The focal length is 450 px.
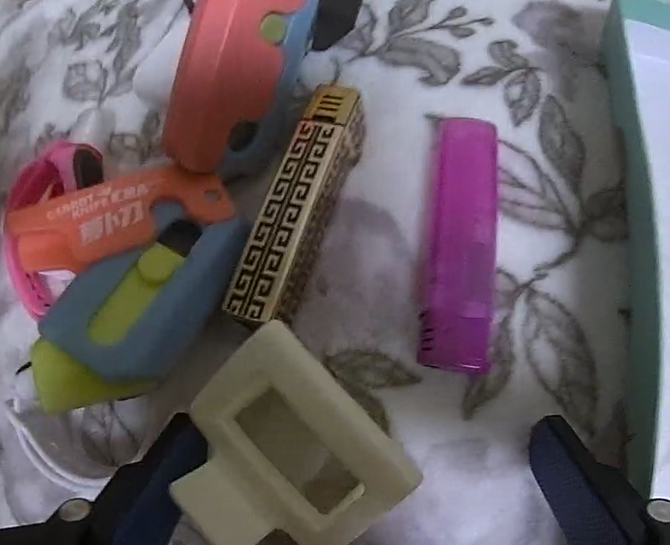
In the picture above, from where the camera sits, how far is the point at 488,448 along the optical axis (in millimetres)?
112

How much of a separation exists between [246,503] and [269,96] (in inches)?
4.70

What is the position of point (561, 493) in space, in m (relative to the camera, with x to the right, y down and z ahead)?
(0.052, 0.051, 0.085)

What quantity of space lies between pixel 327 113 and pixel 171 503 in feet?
0.39

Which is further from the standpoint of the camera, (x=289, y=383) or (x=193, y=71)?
(x=193, y=71)

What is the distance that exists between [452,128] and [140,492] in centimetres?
13.5

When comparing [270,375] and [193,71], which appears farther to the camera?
[193,71]

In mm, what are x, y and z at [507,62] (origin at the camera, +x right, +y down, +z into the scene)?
(67, -84, 153)

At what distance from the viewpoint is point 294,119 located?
155 millimetres

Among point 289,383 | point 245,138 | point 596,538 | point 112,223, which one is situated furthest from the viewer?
point 245,138

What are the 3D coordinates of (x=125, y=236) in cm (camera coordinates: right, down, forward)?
(-5.9, -1.0, 11.7)

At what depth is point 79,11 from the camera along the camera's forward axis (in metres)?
0.24

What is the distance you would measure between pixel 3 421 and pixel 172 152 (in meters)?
0.14

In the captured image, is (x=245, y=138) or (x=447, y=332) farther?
(x=245, y=138)

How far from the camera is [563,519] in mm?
82

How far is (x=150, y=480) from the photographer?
0.08 metres

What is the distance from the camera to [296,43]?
134mm

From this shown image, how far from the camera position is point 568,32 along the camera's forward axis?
0.15 m

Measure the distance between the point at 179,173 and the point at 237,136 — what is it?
0.02m

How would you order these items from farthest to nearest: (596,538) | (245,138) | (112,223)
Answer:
(245,138) → (112,223) → (596,538)

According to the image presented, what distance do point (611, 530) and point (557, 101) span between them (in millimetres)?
143

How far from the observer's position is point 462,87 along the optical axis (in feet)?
0.50

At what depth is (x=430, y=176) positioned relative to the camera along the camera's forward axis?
5.62 inches
